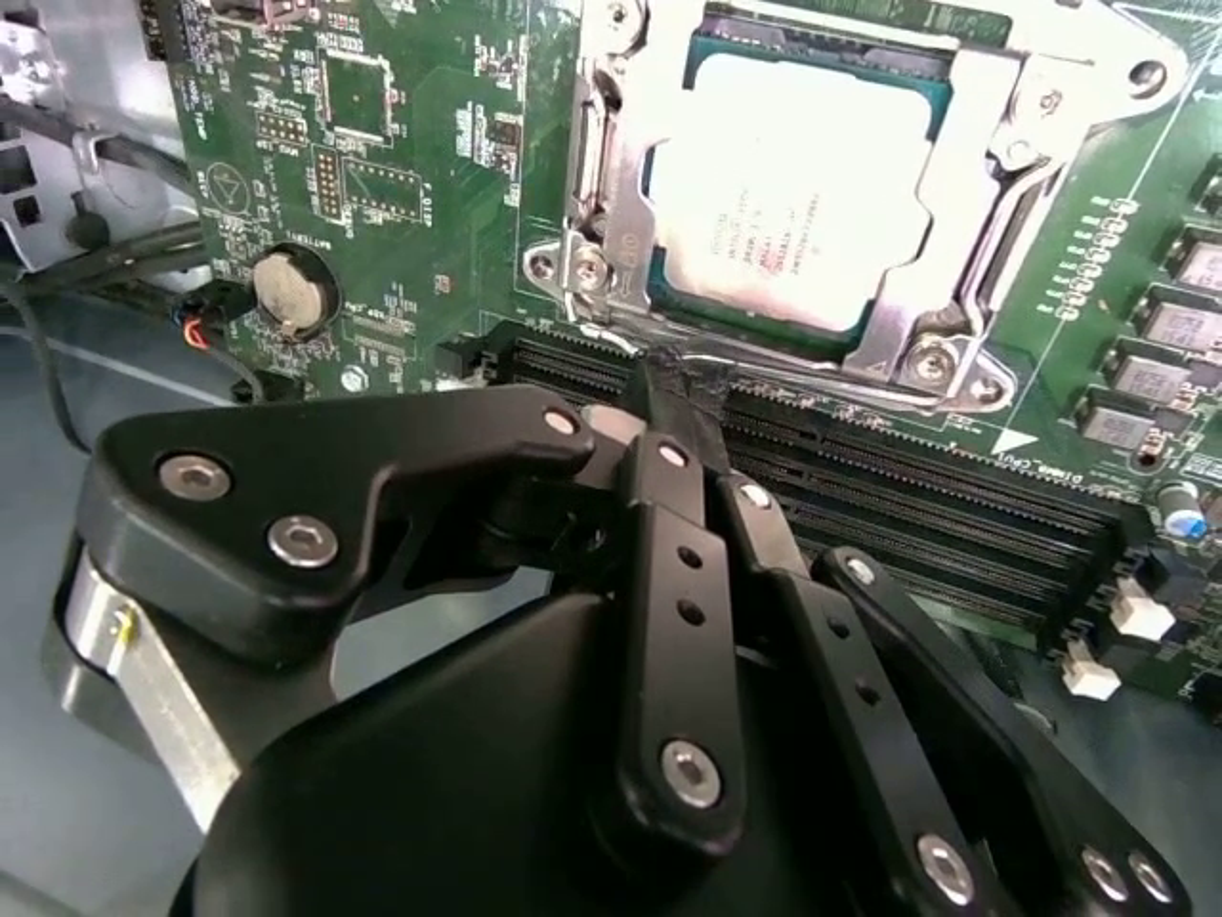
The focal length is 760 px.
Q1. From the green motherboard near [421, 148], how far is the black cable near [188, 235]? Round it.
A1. 9 cm.

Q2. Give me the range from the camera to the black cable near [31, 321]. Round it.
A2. 21 cm.

